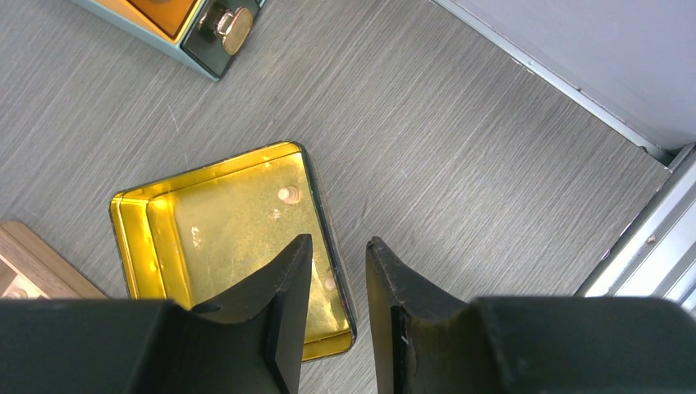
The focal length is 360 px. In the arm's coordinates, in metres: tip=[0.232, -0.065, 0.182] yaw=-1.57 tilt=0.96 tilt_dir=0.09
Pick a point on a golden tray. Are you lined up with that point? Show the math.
Golden tray: pixel (206, 223)
Spot straight below the gripper: (362, 237)
Error right in the picture ~ -0.146 m
Error up in the picture ~ 0.011 m
Picture right, in the arm's axes = (cos(yaw), sin(yaw)) = (cos(-1.57), sin(-1.57)) = (0.001, -1.000)
Picture up, in the arm's axes = (-sin(yaw), cos(yaw)) = (1.000, 0.001)
Move = error right * picture right + error up * picture up = -0.146 * (0.001, -1.000) + 0.011 * (1.000, 0.001) = (0.011, 0.146) m
Target = tip + move = (0.232, -0.065) + (0.011, 0.146) = (0.243, 0.081) m
Length of the move = sqrt(0.011**2 + 0.146**2) = 0.146 m
Lined up (within 0.02 m)? 0.146 >= 0.02, so no
